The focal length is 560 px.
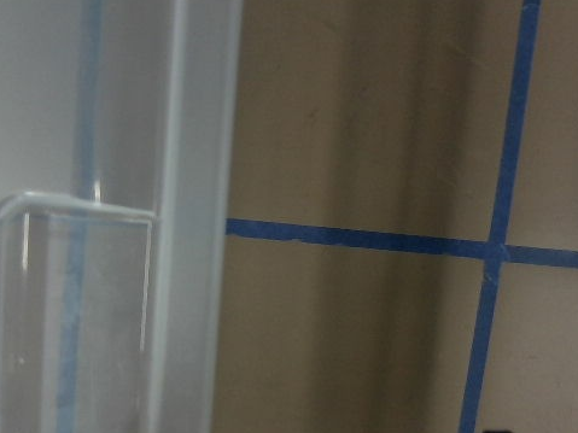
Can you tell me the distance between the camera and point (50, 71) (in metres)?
0.302

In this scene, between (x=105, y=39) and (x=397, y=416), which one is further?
(x=397, y=416)

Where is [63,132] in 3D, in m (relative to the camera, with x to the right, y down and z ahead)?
(-0.123, -0.046, 0.305)

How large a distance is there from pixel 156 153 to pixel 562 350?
10.40 inches

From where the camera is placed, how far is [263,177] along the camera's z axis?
12.43 inches

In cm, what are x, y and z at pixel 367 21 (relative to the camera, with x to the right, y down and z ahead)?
(4.2, -10.6, 31.3)

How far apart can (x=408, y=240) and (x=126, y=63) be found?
18.5cm

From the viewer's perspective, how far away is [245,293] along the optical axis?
12.61 inches

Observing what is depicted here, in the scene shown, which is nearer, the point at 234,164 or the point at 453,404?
the point at 234,164

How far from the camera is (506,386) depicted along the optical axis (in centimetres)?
33.7

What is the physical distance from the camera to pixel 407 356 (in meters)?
0.331

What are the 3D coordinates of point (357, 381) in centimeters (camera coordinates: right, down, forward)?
(4.1, 9.8, 33.0)

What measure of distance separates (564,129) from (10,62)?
30.8 centimetres

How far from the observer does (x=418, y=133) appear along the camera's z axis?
0.320m

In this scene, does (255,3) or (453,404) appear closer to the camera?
(255,3)

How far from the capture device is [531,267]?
1.088ft

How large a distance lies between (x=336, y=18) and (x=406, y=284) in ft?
0.503

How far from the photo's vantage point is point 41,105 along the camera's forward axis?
0.303 metres

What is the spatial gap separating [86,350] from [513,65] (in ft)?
0.945

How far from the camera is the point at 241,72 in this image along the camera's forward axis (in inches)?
12.20

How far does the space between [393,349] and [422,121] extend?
0.132 metres
